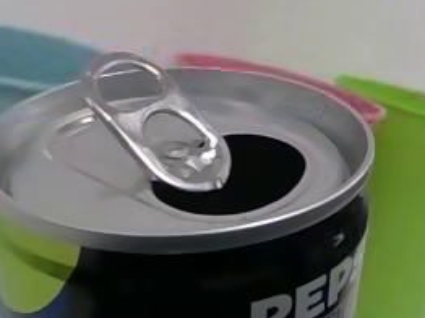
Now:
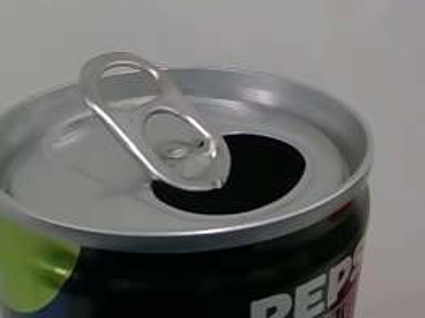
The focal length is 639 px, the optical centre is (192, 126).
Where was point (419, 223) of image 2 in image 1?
[159, 12]
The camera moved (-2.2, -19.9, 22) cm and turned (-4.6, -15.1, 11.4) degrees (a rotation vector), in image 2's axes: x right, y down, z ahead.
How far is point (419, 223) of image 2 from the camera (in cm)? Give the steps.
Same point in image 1: (159, 12)
Lens distortion: small
Corrected for the turn = (159, 12) rotated by (4.6, 15.1, -11.4) degrees = (301, -52)
Shift in y = -52 - 223 = -275 px
Pixels from centre = -52 - 126 = -178 px
Depth = (focal length * move down - pixels from centre * move ahead) / shift = (639 * (-19.9) - (-178) * 22) / (-275) = (-12716.1 - (-3916)) / (-275) = -8800.1 / (-275) = 32.0 cm
